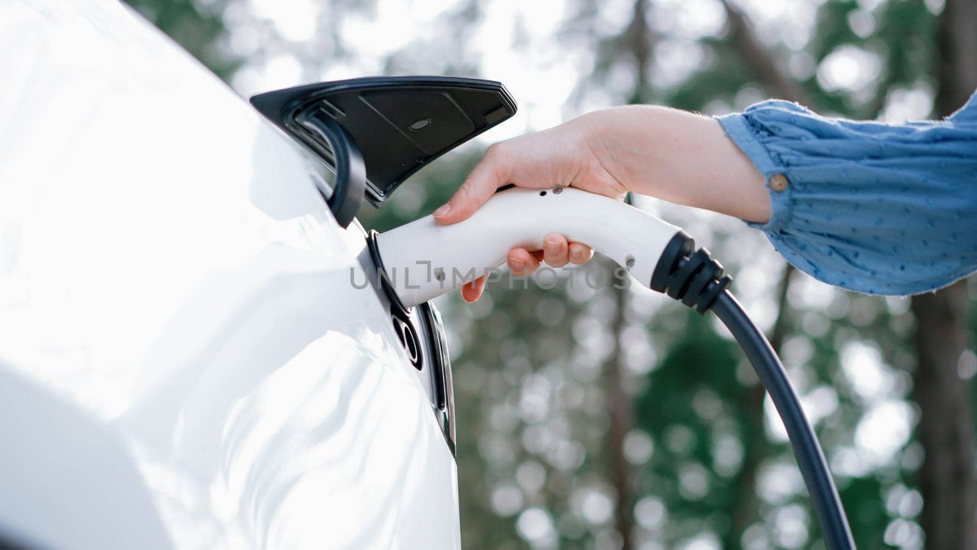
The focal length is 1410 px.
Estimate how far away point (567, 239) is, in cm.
102.5
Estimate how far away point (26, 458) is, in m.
0.593
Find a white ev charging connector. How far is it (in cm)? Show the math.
Position in the image: (518, 225)
Endpoints: (380, 255), (673, 225)
Apparent size = sqrt((673 - 380)^2 + (255 - 225)^2) = 295 px
Actual size ≈ 21.0 cm
Depth = focal length * actual size / apparent size = 1410 * 21.0 / 295 = 100.4 cm
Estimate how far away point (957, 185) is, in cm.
104.4
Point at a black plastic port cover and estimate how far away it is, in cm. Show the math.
Position in the image: (392, 120)
Endpoints: (265, 115), (515, 112)
Apparent size = sqrt((515 - 265)^2 + (115 - 112)^2) = 250 px
Actual size ≈ 16.2 cm
Depth = focal length * actual size / apparent size = 1410 * 16.2 / 250 = 91.4 cm
